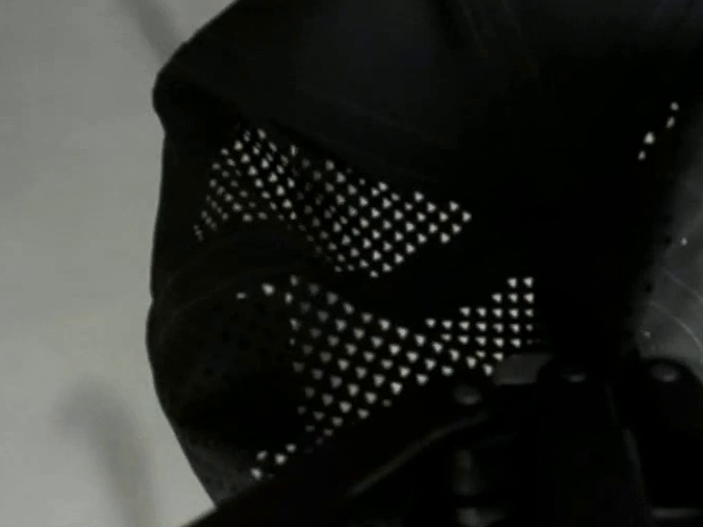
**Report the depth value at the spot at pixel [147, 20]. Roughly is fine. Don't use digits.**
ninety-nine centimetres

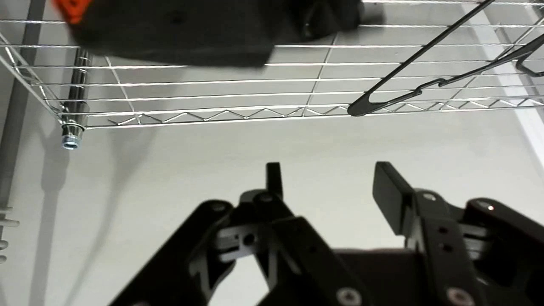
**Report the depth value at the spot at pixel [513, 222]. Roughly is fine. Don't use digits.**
eleven centimetres

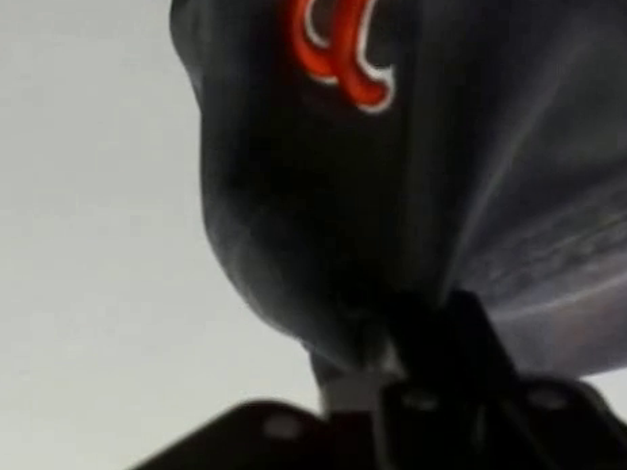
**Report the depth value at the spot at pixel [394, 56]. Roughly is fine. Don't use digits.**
sixteen centimetres

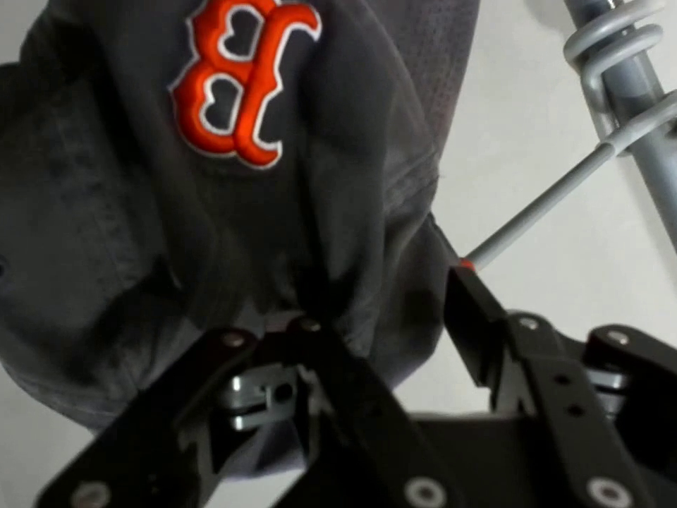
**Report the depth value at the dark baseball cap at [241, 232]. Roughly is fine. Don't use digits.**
thirteen centimetres

